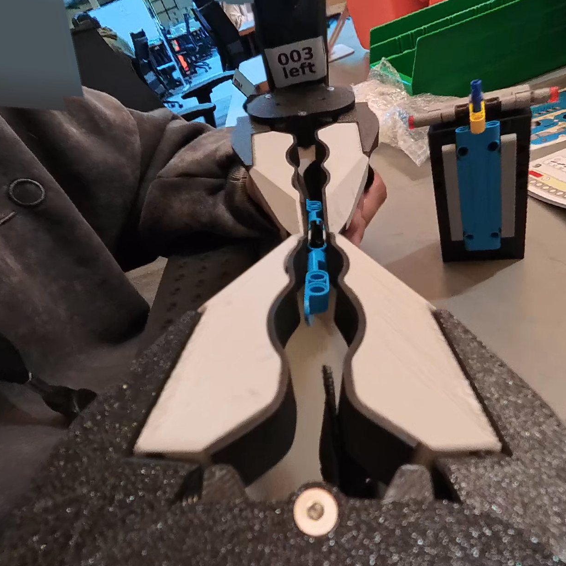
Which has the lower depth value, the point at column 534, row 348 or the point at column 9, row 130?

point at column 534, row 348

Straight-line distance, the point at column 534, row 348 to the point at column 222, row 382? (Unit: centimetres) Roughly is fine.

20

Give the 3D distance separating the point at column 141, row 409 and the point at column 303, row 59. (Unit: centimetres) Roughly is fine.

25

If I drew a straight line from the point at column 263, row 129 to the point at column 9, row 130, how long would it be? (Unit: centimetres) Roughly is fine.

21

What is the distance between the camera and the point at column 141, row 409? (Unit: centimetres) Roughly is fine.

7

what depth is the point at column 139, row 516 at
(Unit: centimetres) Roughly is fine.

6

